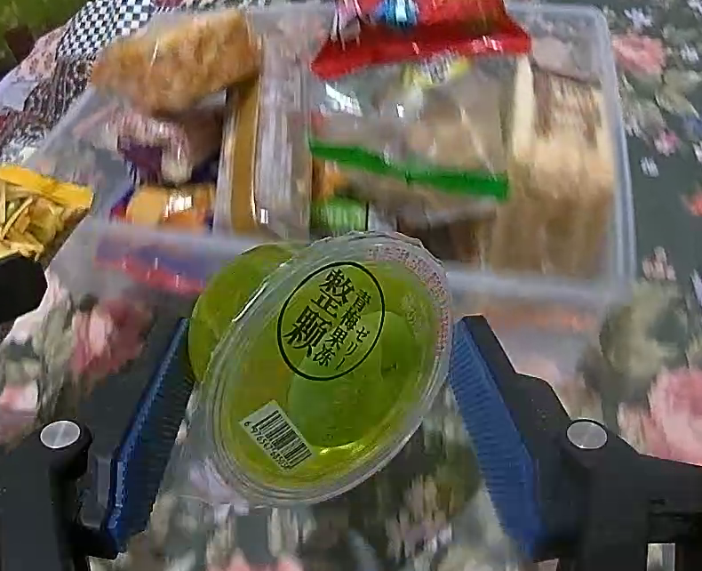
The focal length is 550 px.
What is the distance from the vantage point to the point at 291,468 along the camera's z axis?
4.75 inches

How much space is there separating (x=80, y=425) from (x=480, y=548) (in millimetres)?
141

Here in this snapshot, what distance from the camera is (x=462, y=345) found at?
0.11 meters

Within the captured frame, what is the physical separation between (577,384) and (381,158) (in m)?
0.11

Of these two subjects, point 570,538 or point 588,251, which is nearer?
point 570,538

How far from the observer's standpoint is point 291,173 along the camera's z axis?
8.02 inches

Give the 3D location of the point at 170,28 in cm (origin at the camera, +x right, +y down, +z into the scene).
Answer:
(-7.4, -10.3, 19.7)

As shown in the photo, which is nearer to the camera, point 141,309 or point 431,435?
point 431,435

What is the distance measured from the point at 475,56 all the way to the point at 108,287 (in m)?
0.20

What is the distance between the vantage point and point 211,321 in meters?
0.10

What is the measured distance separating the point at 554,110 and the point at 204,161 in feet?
0.46

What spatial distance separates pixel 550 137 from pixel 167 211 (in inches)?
6.20

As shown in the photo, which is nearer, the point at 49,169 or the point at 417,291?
the point at 417,291

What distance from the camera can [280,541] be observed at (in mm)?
182

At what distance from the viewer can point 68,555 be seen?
0.180 ft

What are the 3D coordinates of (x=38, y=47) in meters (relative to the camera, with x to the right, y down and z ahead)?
(-0.689, -0.501, 0.984)

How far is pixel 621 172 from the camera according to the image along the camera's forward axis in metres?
0.16

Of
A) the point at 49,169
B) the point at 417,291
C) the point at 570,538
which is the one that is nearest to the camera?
the point at 570,538

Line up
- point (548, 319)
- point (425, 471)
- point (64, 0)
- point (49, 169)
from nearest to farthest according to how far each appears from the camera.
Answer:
point (548, 319)
point (425, 471)
point (49, 169)
point (64, 0)

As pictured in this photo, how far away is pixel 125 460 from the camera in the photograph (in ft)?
0.24

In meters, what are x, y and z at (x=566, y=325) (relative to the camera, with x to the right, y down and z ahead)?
(0.066, 0.014, 0.161)

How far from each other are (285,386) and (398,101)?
0.409 ft

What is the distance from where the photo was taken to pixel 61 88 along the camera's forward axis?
0.88 metres
